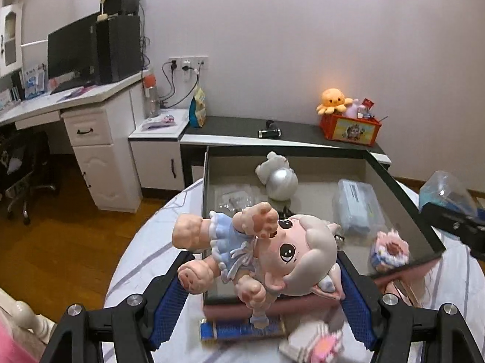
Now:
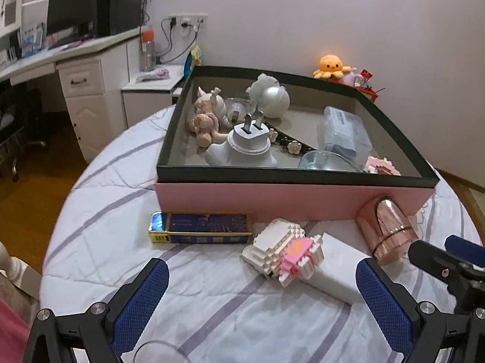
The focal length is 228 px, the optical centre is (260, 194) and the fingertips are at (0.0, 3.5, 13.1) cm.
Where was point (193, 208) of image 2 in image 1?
[234, 317]
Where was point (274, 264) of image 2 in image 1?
[306, 357]
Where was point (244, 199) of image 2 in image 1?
[277, 309]
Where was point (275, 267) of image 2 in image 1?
[307, 359]
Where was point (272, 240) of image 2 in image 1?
[303, 340]
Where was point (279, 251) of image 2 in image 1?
[309, 349]
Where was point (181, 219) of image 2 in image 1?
[225, 325]
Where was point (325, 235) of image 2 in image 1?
[345, 326]
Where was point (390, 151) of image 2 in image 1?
[400, 216]
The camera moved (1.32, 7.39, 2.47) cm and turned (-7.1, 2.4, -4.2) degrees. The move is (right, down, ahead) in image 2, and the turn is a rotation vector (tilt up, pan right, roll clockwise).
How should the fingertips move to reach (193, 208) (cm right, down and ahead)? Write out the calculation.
Same point in image 1: (234, 317)
Lens distortion: too large to triangulate
Estimated depth ≈ 16.7 cm
Right of the camera ≈ -5.1 cm
Down from the camera ≈ 1.0 cm
From the fingertips = (right, down, depth) - fingertips = (-5.1, 1.0, 16.7) - (0.0, 3.5, 13.1) = (-5.1, -2.5, 3.6) cm
Between the fingers? no
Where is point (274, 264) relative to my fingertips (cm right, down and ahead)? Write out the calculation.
Same point in image 1: (306, 357)
Lens distortion: too large to triangulate
Estimated depth ≈ 14.7 cm
Right of the camera = (x - centre x) * depth / focal length = (274 - 260) * 14.7 / 228 = 0.9 cm
Down from the camera = (y - centre y) * depth / focal length = (264 - 194) * 14.7 / 228 = 4.5 cm
From the fingertips = (right, down, depth) - fingertips = (0.9, 4.5, 14.7) - (0.0, 3.5, 13.1) = (0.9, 1.0, 1.6) cm
Between the fingers? maybe
